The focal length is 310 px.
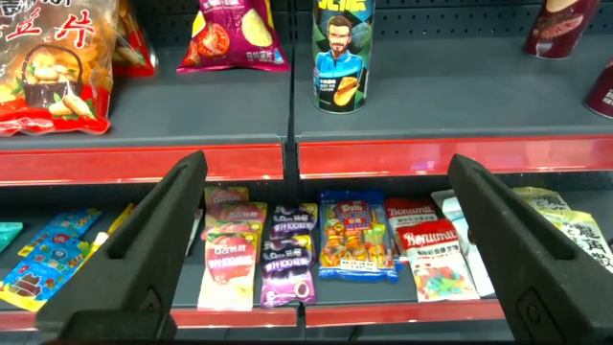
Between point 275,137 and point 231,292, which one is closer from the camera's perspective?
point 275,137

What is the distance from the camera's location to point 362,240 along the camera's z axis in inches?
27.27

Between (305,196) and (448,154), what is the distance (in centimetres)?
50.4

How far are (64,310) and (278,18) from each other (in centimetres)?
56.3

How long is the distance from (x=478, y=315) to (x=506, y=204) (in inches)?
26.95

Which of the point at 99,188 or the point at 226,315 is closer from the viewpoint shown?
the point at 226,315

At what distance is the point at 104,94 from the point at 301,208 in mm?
486

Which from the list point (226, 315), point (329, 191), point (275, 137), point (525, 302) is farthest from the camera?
point (329, 191)

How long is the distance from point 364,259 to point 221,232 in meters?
0.323

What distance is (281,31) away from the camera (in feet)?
1.797

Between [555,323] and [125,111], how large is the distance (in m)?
0.449

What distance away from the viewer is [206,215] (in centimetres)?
77.2

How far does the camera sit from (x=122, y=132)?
14.08 inches

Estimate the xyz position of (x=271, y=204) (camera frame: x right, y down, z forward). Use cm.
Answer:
(-9.1, 6.8, 80.3)

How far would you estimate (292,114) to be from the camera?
15.35 inches

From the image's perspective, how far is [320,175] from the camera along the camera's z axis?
348 millimetres

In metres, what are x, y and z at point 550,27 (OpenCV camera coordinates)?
(0.365, -0.227, 0.472)

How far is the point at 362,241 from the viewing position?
0.691m

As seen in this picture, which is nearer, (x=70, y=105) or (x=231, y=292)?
(x=70, y=105)

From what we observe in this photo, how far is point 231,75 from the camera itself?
18.57 inches

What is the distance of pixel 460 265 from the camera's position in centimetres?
65.8

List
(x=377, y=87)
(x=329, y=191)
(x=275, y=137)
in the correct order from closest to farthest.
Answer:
(x=275, y=137)
(x=377, y=87)
(x=329, y=191)

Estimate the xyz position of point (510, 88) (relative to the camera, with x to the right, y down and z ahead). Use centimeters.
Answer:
(26.9, -11.9, 41.5)
